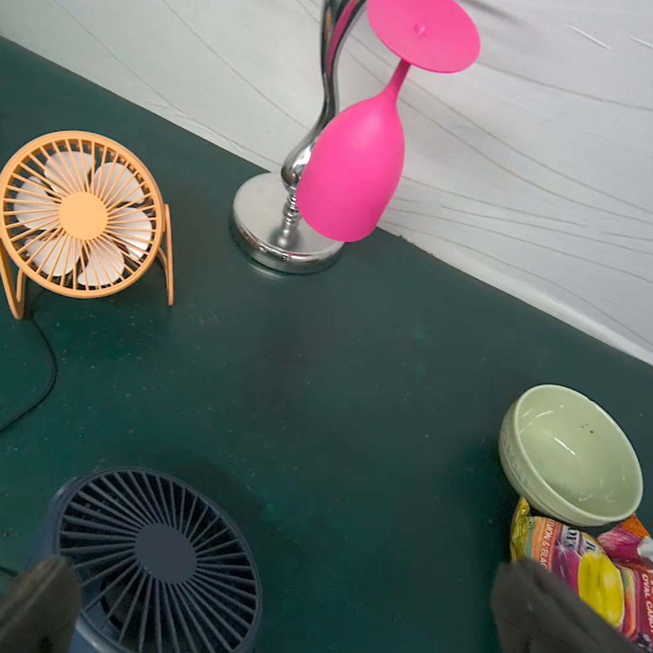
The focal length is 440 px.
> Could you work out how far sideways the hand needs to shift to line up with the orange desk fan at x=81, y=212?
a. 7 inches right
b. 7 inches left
b
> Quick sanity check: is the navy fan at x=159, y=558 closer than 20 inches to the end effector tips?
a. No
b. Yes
b
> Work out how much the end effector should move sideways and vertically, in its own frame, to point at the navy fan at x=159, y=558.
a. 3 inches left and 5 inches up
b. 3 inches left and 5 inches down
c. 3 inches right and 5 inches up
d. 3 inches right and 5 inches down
b
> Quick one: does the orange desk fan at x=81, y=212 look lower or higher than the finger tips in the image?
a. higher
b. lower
a
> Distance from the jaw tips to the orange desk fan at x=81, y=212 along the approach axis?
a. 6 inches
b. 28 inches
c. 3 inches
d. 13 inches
d
